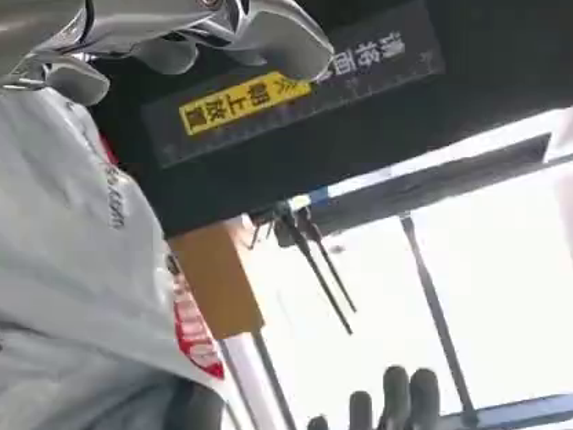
**Question:** Which is nearer to the camera, would you say: the spot at pixel [357, 42] or the spot at pixel [496, 429]?
**Answer:** The spot at pixel [357, 42]

**Question:** depth from camera for the spot at pixel [369, 21]
Measure in inches.
**Answer:** 14.7 in

**Question:** Which of the two, the spot at pixel [276, 144] or the spot at pixel [484, 332], is further from the camera?
**Answer:** The spot at pixel [484, 332]

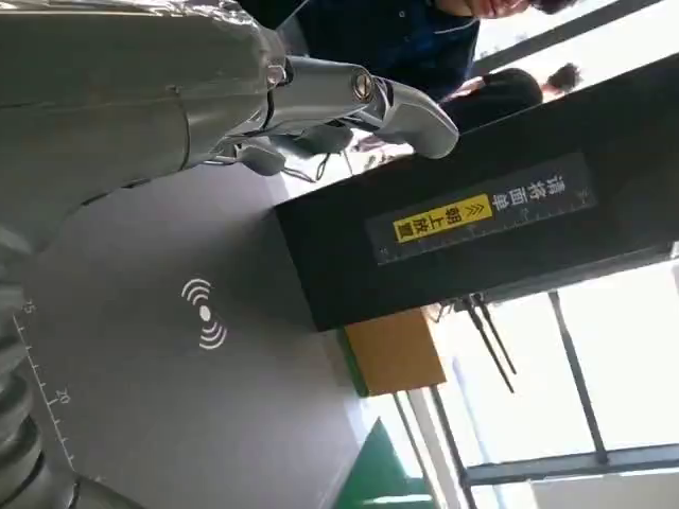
**Question:** Which is nearer to the camera, would you say: the spot at pixel [317, 260] or the spot at pixel [630, 264]?
**Answer:** The spot at pixel [317, 260]

**Question:** depth from camera for the spot at pixel [649, 298]
Measure in inches.
**Answer:** 96.0 in

**Question:** Which of the two, the spot at pixel [413, 299] or the spot at pixel [533, 384], is further from the camera?
**Answer:** The spot at pixel [533, 384]

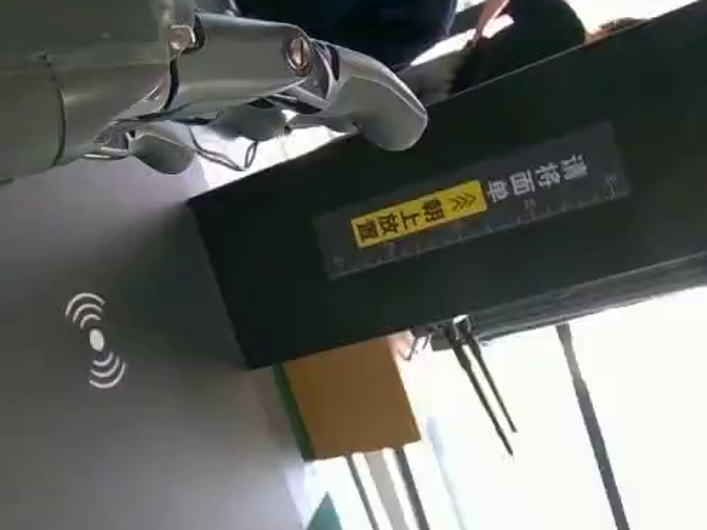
**Question:** depth from camera for the spot at pixel [82, 266]
Measure in inches.
**Answer:** 12.3 in

**Question:** Which of the two, the spot at pixel [664, 503] or the spot at pixel [243, 275], is further from the camera?
**Answer:** The spot at pixel [664, 503]

